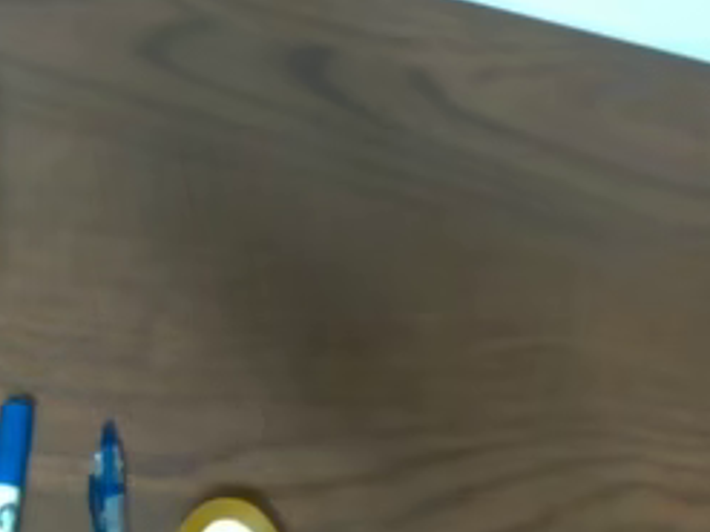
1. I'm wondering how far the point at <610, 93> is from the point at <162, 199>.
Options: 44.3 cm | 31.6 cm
31.6 cm
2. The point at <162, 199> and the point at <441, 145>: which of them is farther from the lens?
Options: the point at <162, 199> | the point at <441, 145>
the point at <441, 145>
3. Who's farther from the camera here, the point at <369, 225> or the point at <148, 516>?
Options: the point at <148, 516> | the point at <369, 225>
the point at <369, 225>
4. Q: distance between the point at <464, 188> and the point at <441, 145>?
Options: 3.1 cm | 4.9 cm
3.1 cm
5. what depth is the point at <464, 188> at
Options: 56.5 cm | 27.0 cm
56.5 cm
